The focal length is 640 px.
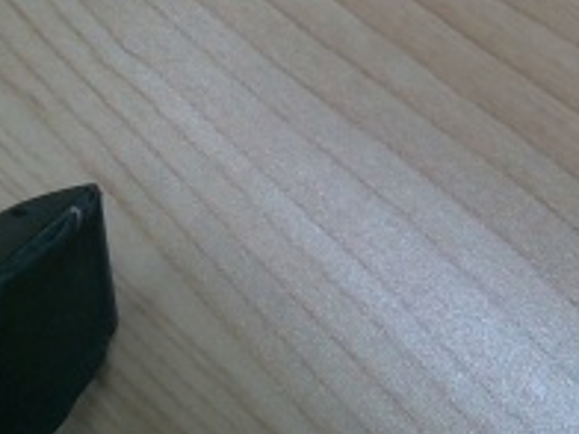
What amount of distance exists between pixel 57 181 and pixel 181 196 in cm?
2.2

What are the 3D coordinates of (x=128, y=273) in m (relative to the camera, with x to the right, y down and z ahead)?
(-0.025, 0.009, 0.105)

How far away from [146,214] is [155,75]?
28 mm

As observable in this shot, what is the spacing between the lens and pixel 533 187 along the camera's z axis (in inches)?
4.03

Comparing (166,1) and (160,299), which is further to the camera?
(166,1)

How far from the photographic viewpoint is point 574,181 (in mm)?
102

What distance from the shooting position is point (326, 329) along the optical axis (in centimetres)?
9.8

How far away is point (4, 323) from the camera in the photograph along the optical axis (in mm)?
65

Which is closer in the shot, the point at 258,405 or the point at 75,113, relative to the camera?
the point at 258,405

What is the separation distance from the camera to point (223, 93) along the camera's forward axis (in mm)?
116

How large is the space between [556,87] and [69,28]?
9.2 cm

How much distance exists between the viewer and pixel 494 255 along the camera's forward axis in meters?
0.099

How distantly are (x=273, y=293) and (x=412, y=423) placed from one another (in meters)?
0.028

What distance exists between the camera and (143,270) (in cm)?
10.5

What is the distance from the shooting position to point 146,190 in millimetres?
111

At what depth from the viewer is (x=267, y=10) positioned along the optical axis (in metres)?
0.123

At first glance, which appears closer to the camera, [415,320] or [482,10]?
[415,320]

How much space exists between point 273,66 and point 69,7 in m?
0.043

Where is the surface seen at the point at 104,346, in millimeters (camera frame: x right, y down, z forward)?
(-26, 18, 96)

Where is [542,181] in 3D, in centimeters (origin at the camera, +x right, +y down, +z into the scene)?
(4.2, -0.6, 10.3)

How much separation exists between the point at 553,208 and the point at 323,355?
0.044m
